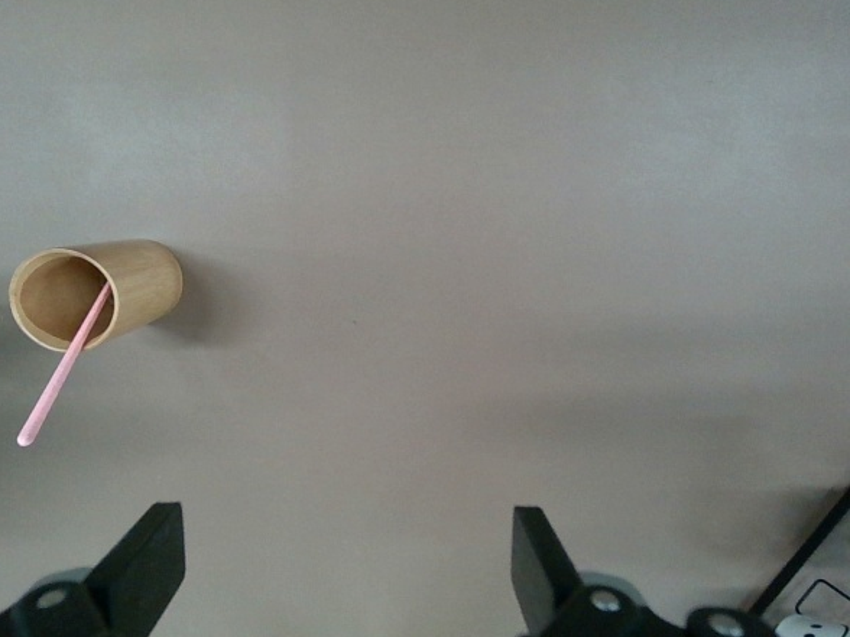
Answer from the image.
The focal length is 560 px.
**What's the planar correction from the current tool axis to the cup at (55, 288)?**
10.3 inches left and 1.9 inches up

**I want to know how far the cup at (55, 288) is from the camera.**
approx. 17.9 inches

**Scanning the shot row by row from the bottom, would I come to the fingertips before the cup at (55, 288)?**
yes

